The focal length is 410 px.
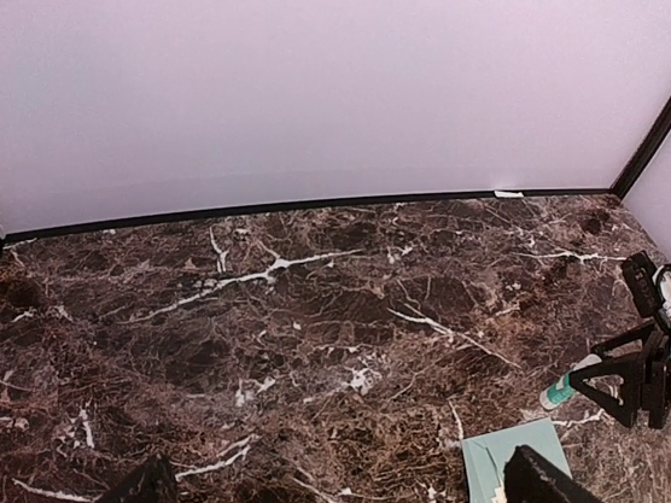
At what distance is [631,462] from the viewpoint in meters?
0.360

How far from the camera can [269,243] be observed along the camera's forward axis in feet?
1.603

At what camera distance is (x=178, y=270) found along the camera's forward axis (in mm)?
438

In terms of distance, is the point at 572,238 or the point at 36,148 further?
the point at 572,238

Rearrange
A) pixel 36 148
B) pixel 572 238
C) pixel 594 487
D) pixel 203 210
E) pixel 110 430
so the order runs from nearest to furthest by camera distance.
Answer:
1. pixel 110 430
2. pixel 594 487
3. pixel 36 148
4. pixel 203 210
5. pixel 572 238

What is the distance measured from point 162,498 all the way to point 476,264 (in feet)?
1.653

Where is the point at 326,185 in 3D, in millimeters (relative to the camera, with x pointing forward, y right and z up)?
(564, -12, 91)

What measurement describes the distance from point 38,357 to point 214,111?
32.4cm

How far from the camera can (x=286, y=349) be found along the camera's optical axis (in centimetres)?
40.0

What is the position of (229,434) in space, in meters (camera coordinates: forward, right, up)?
(0.332, -0.093, -0.161)

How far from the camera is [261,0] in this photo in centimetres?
35.3

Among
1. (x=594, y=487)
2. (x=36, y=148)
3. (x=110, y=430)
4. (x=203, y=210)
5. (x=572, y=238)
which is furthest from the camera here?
(x=572, y=238)

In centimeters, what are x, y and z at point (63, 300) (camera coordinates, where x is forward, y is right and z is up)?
(38.0, -29.5, -5.2)

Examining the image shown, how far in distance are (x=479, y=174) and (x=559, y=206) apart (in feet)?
0.571

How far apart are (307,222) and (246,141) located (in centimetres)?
12.7

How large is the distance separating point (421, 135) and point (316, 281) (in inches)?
9.98

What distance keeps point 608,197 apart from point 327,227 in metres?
0.638

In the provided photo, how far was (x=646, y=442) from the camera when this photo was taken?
1.246ft

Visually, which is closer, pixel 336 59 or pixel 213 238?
pixel 336 59

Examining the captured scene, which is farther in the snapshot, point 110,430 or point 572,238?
point 572,238

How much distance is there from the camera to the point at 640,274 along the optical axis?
0.918 feet

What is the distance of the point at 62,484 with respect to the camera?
0.863 ft

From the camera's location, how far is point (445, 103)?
519 mm
